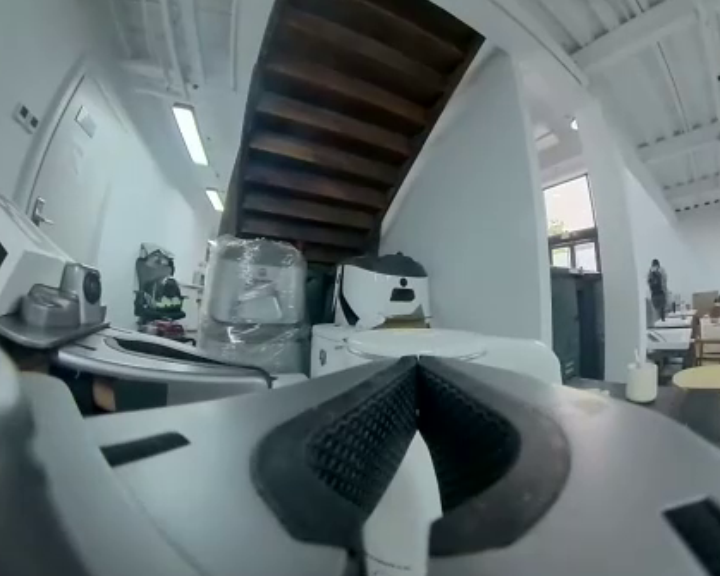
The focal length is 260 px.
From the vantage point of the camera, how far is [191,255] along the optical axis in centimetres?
356.6

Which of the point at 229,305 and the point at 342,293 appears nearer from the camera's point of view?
the point at 229,305

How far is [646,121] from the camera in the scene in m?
1.335

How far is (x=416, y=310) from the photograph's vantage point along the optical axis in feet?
4.882

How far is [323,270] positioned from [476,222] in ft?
4.183

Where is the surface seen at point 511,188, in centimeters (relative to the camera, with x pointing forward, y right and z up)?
(114.9, 79.6, 51.6)

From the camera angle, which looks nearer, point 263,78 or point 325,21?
point 325,21

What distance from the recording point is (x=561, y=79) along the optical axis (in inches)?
44.53

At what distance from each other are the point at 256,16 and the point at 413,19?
3.360ft

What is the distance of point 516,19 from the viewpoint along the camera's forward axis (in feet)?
2.683

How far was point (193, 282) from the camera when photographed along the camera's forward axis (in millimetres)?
3617

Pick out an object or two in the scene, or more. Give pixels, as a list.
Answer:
- kettle (643,384)

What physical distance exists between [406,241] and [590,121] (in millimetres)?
1913

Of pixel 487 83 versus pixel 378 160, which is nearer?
pixel 487 83

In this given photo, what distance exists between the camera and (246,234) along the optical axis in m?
2.292

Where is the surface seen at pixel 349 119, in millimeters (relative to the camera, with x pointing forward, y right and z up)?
(1705, -122, 1247)

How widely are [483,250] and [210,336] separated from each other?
1577 millimetres

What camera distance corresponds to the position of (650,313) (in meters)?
2.780
